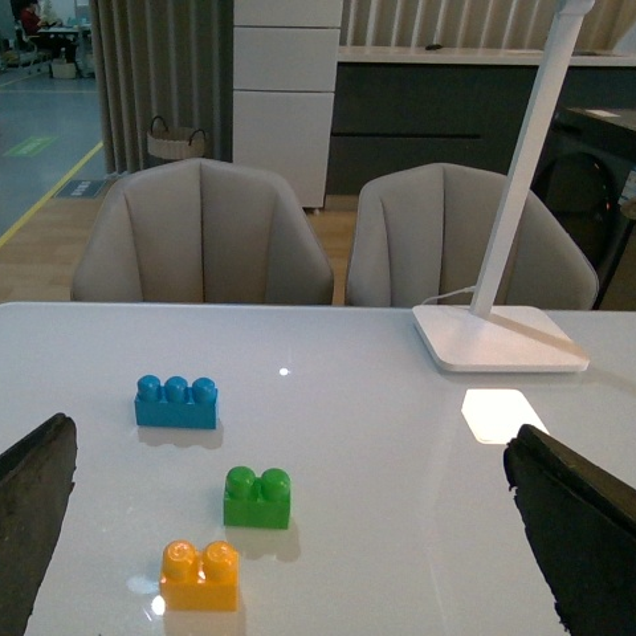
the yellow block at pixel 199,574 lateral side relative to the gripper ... Left.
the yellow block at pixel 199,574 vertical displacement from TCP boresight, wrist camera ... Down by 313 millimeters.
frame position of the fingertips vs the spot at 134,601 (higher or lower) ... Higher.
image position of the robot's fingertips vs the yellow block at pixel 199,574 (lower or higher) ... Higher.
